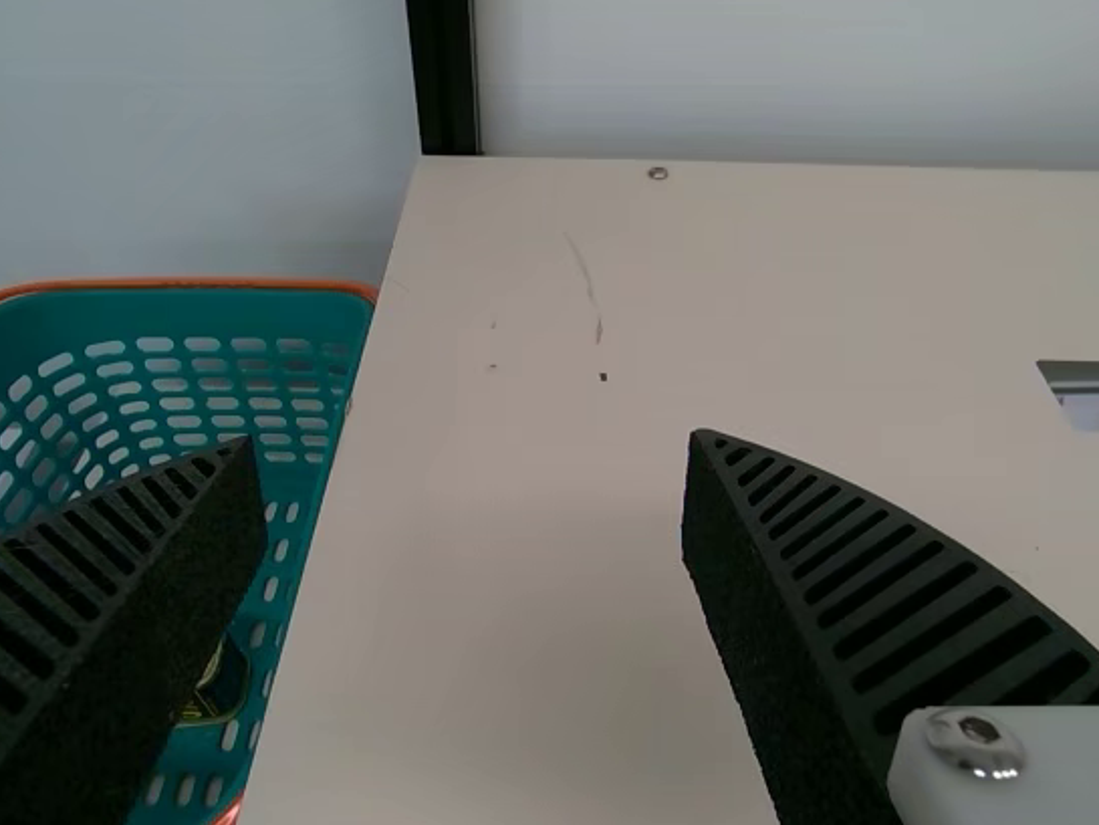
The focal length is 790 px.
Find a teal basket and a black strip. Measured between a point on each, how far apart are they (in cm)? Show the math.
Teal basket: pixel (67, 392), depth: about 55.5 cm
Black strip: pixel (438, 99), depth: about 52.1 cm
Offset across the image: about 32.9 cm
Depth offset = 55.5 - 52.1 = 3.4 cm
Total distance = sqrt(offset across the image^2 + depth offset^2) = sqrt(32.9^2 + 3.4^2) = 33.1 cm
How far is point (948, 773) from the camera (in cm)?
6.5
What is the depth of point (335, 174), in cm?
60.3
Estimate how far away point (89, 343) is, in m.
0.553
